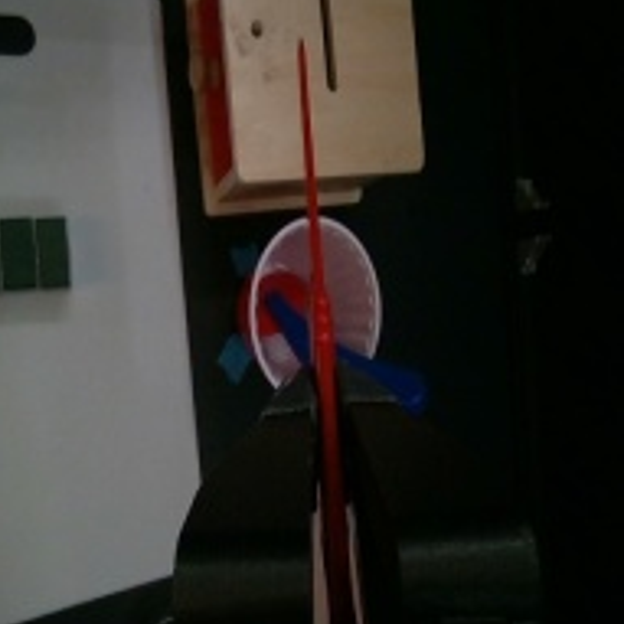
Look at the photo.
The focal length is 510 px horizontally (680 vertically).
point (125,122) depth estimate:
415 millimeters
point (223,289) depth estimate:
448 millimeters
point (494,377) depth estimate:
573 millimeters
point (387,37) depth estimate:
383 millimeters
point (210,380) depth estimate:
442 millimeters
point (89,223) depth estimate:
403 millimeters
